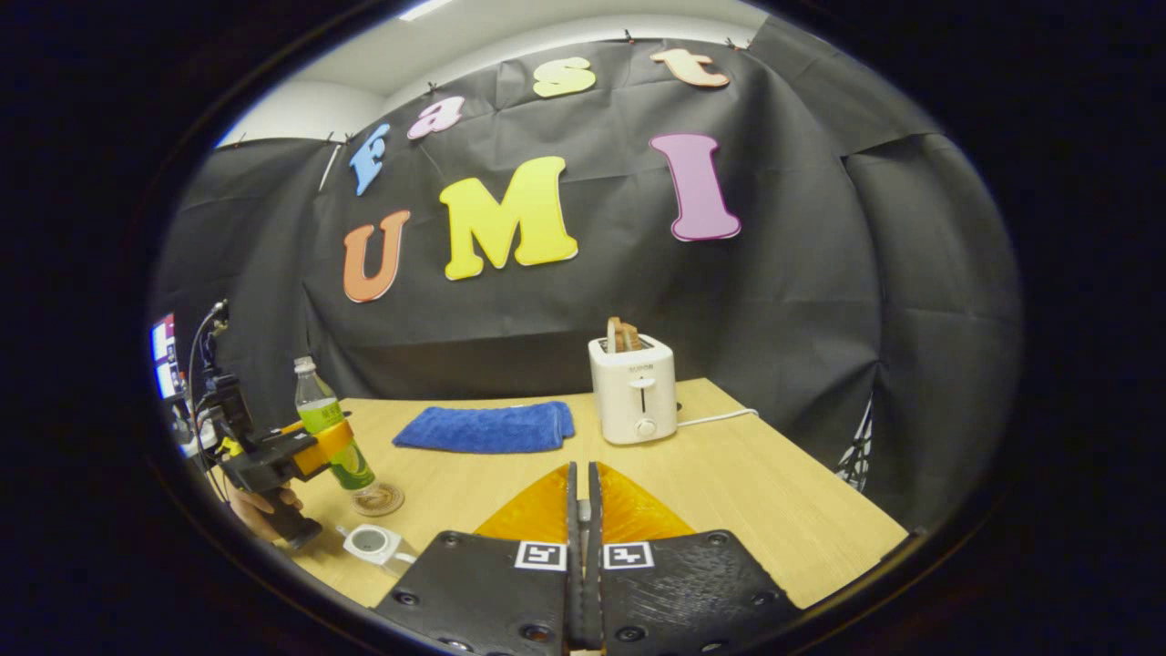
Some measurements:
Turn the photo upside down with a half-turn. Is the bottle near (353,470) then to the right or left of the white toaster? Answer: right
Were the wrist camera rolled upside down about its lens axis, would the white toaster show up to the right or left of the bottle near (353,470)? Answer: left
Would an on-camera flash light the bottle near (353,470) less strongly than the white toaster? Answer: no
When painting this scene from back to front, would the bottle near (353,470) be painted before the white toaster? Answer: no
